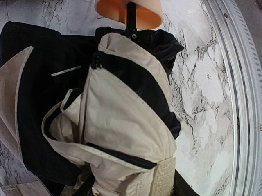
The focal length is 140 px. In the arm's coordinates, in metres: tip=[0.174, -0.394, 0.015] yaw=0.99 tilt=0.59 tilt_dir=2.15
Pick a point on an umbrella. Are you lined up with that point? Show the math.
Umbrella: at (122, 114)
Spot straight below the gripper: (134, 172)
Gap right in the picture ~ -0.015 m
Gap up in the picture ~ 0.043 m
Picture right, in the arm's axes = (cos(yaw), sin(yaw)) = (cos(0.99), sin(0.99)) = (0.549, 0.836)
Picture up, in the arm's axes = (-sin(yaw), cos(yaw)) = (-0.836, 0.549)
Move = gap right * picture right + gap up * picture up = -0.015 * (0.549, 0.836) + 0.043 * (-0.836, 0.549) = (-0.044, 0.011) m
New position = tip + move = (0.174, -0.394) + (-0.044, 0.011) = (0.130, -0.383) m
Length of the move = sqrt((-0.044)**2 + 0.011**2) = 0.045 m
Lined up (within 0.02 m)? 0.045 >= 0.02, so no
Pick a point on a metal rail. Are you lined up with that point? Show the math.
Metal rail: at (245, 101)
Spot straight below the gripper: (134, 172)
Gap right in the picture ~ 0.170 m
Gap up in the picture ~ 0.056 m
Picture right, in the arm's axes = (cos(yaw), sin(yaw)) = (cos(0.99), sin(0.99)) = (0.549, 0.836)
Picture up, in the arm's axes = (-sin(yaw), cos(yaw)) = (-0.836, 0.549)
Move = gap right * picture right + gap up * picture up = 0.170 * (0.549, 0.836) + 0.056 * (-0.836, 0.549) = (0.047, 0.173) m
New position = tip + move = (0.174, -0.394) + (0.047, 0.173) = (0.221, -0.221) m
Length of the move = sqrt(0.047**2 + 0.173**2) = 0.179 m
Lined up (within 0.02 m)? 0.179 >= 0.02, so no
